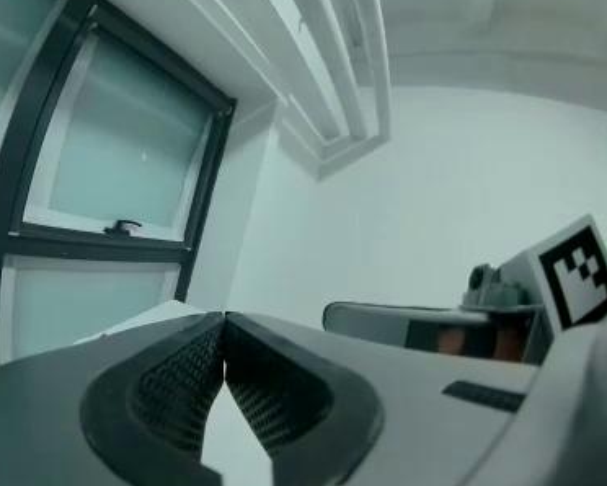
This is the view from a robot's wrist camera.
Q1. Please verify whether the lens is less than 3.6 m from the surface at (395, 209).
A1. yes

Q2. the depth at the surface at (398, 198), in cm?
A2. about 177.1 cm

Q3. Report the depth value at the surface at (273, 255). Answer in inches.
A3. about 56.3 in

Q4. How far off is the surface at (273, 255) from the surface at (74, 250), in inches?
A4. about 39.8 in

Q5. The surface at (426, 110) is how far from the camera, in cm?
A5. about 171.3 cm

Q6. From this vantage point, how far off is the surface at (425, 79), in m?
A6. about 1.711 m

